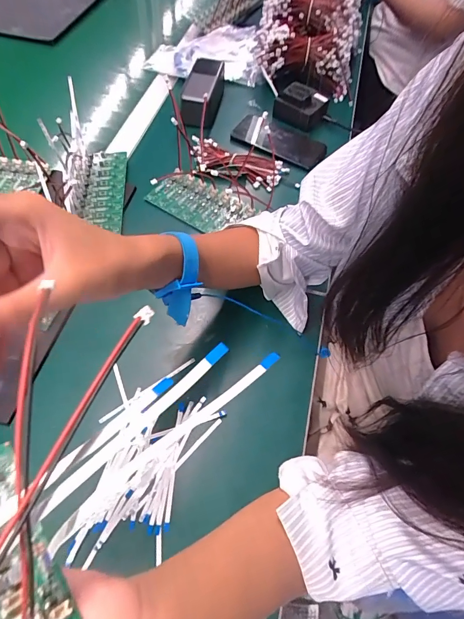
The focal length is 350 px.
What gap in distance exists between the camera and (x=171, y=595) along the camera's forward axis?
151 mm

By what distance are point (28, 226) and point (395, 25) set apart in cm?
118.6

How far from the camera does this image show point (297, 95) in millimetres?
599

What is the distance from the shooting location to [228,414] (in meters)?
0.382

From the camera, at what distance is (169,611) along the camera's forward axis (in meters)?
0.144

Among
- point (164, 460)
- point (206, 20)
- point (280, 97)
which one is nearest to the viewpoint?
point (164, 460)

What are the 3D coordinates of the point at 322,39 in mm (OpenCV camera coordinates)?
(161, -483, 635)

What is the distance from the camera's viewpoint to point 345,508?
0.834ft

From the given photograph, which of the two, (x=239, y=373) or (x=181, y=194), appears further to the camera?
(x=181, y=194)

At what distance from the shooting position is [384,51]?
38.19 inches

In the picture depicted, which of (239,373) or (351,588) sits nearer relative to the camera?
(351,588)

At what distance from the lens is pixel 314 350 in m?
0.424

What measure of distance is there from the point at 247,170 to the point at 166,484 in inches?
17.56

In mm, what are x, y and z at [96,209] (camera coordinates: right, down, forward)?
(-190, -140, 496)

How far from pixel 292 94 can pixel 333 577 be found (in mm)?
659

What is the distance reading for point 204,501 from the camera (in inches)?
13.92

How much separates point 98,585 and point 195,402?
25.2 cm

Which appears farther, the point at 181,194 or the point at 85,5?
the point at 85,5

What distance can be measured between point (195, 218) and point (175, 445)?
1.006 feet

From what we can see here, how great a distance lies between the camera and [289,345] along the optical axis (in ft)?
1.404

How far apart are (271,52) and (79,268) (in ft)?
2.083

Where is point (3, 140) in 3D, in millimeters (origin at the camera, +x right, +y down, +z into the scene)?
(-327, -242, 508)

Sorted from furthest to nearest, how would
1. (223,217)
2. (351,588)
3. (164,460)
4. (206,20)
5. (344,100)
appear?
(206,20), (344,100), (223,217), (164,460), (351,588)
